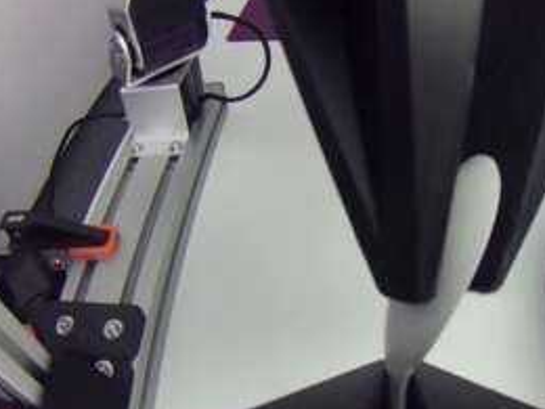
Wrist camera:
I'm trying to tell which is farther from the camera, the surface at (340, 114) or the surface at (342, 286).
The surface at (342, 286)
Depth ordering question: the surface at (38, 61) in front of the surface at (89, 51) relative to the camera?
Yes
Find out if the surface at (520, 194) is farther than 10 centimeters from the camera
No
Estimate the distance from the camera to the surface at (59, 355). Round it.
24 centimeters
Distance of the surface at (487, 61) from the lens? Round it.
7 centimeters
Estimate how far the surface at (38, 61) lies from the surface at (342, 286) in the physical scene. Round it.
175 centimeters
